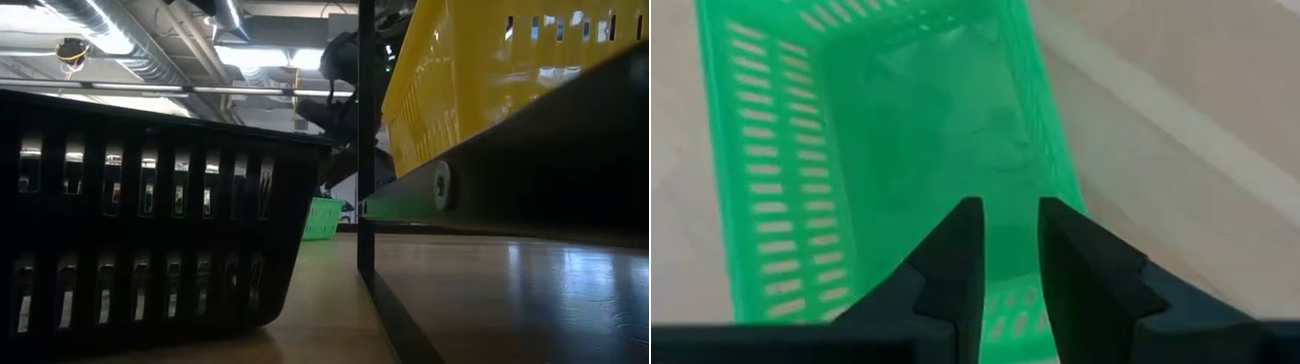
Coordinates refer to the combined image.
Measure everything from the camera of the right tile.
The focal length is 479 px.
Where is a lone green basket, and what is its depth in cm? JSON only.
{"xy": [885, 114], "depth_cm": 19.8}
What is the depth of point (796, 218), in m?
0.17
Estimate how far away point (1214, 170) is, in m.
0.17
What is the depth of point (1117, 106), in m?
0.18
